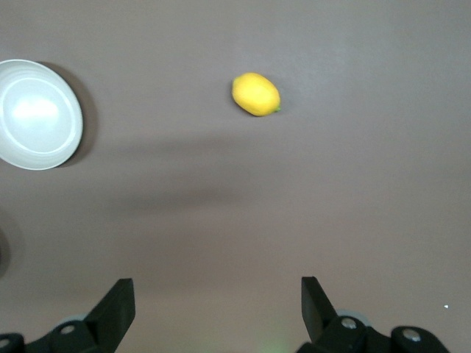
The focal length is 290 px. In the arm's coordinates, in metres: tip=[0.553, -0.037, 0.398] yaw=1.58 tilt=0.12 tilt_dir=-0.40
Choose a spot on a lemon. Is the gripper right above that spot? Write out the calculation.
Lemon: at (257, 95)
Where the gripper would land: (239, 162)
Error right in the image ≈ 0.032 m
Error up in the image ≈ 0.119 m
Image right, in the arm's axes = (cos(yaw), sin(yaw)) = (cos(1.58), sin(1.58)) = (-0.009, 1.000)
Image up, in the arm's axes = (-sin(yaw), cos(yaw)) = (-1.000, -0.009)
Move = error right × image right + error up × image up = 0.032 × (-0.009, 1.000) + 0.119 × (-1.000, -0.009) = (-0.119, 0.031) m
Goal = tip + move = (0.553, -0.037) + (-0.119, 0.031) = (0.434, -0.006) m
Length of the move = √((-0.119)² + 0.031²) = 0.123 m
Lined up (within 0.02 m)? 0.123 ≥ 0.02, so no
